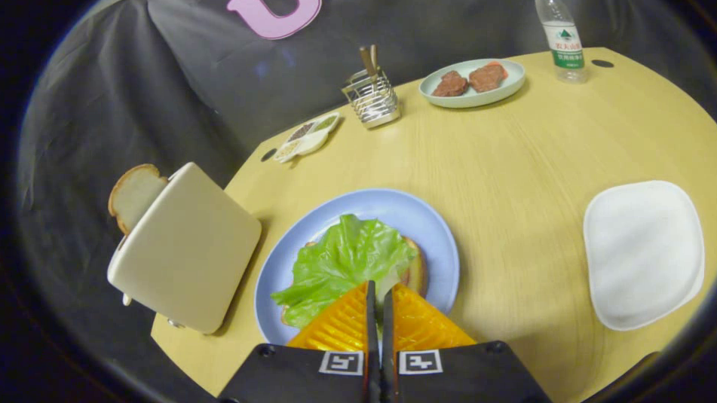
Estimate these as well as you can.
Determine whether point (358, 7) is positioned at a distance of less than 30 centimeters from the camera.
no

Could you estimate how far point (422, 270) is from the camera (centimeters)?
18.3

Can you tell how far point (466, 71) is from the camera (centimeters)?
44.6

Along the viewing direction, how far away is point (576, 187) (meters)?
0.165

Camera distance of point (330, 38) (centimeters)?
59.7

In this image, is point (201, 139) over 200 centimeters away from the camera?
no

